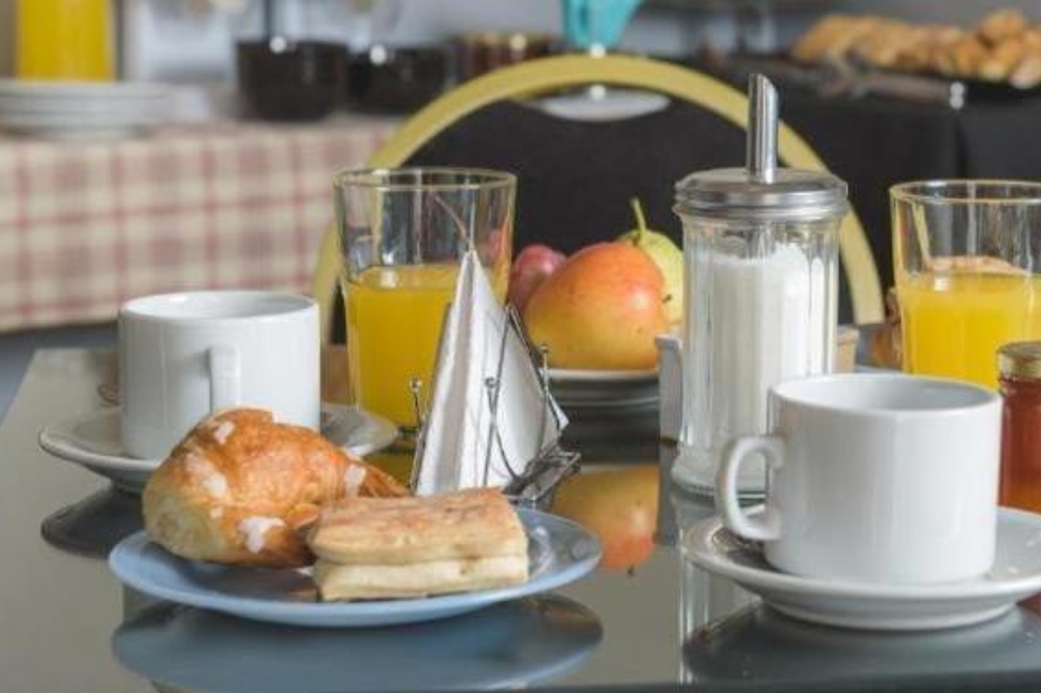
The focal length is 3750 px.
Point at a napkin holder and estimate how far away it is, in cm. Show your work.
Position in the image: (488, 403)
Endpoints: (466, 252), (508, 497)
Span in pixels = √((508 − 466)² + (497 − 252)²) = 249 px
Actual span ≈ 10.8 cm
Depth = focal length × actual span ÷ span in pixels = 3750 × 10.8 ÷ 249 = 162.7 cm
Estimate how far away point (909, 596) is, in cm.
138.5
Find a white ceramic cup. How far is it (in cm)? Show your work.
Position in the image: (874, 480)
Endpoints: (720, 480), (997, 477)
Span in pixels = √((997 − 720)² + (480 − 477)²) = 277 px
Actual span ≈ 10.4 cm
Depth = focal length × actual span ÷ span in pixels = 3750 × 10.4 ÷ 277 = 140.8 cm
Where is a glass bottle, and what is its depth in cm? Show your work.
Position in the image: (751, 291)
Endpoints: (709, 489), (769, 83)
Span in pixels = √((769 − 709)² + (489 − 83)²) = 410 px
Actual span ≈ 17.8 cm
Depth = focal length × actual span ÷ span in pixels = 3750 × 17.8 ÷ 410 = 162.8 cm
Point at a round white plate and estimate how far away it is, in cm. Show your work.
Position in the image: (298, 587)
Endpoints: (125, 583), (593, 565)
Span in pixels = √((593 − 125)² + (583 − 565)²) = 468 px
Actual span ≈ 17.8 cm
Depth = focal length × actual span ÷ span in pixels = 3750 × 17.8 ÷ 468 = 142.6 cm
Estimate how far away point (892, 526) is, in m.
1.395
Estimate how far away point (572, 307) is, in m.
1.842
